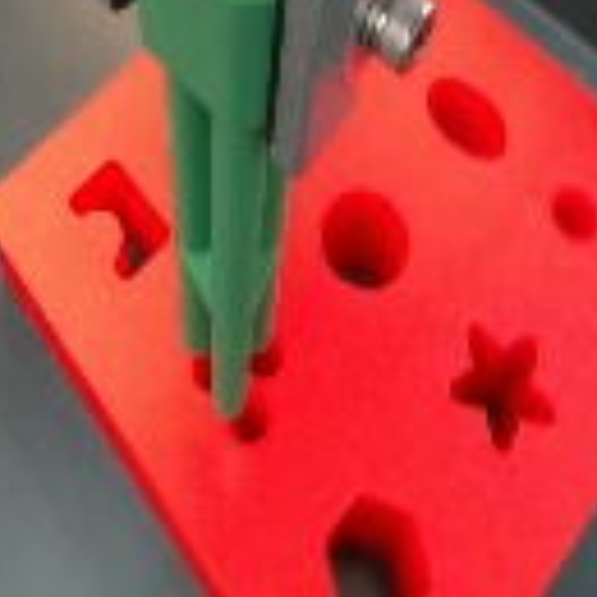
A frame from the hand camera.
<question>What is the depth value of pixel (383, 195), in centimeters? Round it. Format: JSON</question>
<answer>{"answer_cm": 31}</answer>
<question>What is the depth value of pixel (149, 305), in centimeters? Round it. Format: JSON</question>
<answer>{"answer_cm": 28}</answer>
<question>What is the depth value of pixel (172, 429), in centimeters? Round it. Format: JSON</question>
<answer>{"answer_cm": 26}</answer>
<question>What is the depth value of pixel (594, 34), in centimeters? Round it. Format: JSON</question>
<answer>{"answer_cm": 40}</answer>
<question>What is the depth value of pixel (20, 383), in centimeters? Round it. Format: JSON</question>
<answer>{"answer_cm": 32}</answer>
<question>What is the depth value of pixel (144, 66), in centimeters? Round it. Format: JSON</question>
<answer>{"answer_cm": 32}</answer>
